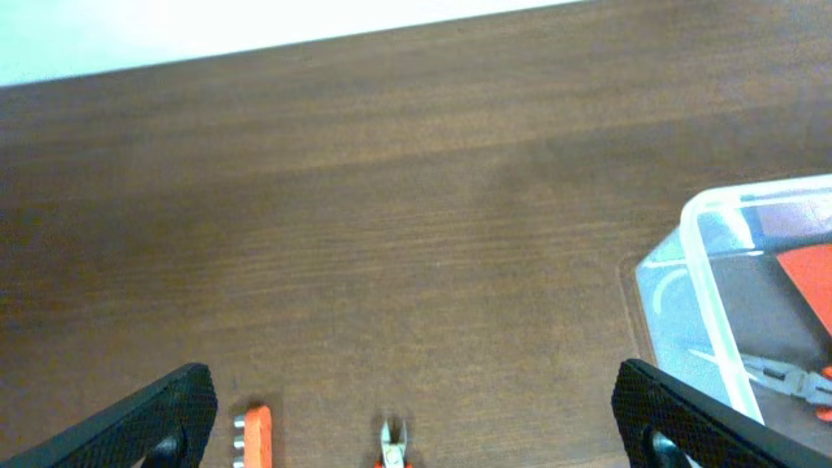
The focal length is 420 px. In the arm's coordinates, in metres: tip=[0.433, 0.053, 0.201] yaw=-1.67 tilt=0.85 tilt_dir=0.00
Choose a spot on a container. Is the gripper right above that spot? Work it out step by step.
Container: at (737, 286)
Where the gripper would land: (447, 401)
Error right in the picture ≈ 0.204 m
Error up in the picture ≈ 0.077 m
Picture right, in the arm's axes = (cos(yaw), sin(yaw)) = (cos(-1.67), sin(-1.67)) = (-0.099, -0.995)
Picture up, in the arm's axes = (-sin(yaw), cos(yaw)) = (0.995, -0.099)
Move = error right × picture right + error up × picture up = 0.204 × (-0.099, -0.995) + 0.077 × (0.995, -0.099) = (0.056, -0.211) m
Target = tip + move = (0.433, 0.053) + (0.056, -0.211) = (0.489, -0.158) m
Length of the move = √(0.056² + (-0.211)²) = 0.218 m
Lined up (within 0.02 m)? 0.218 ≥ 0.02, so no
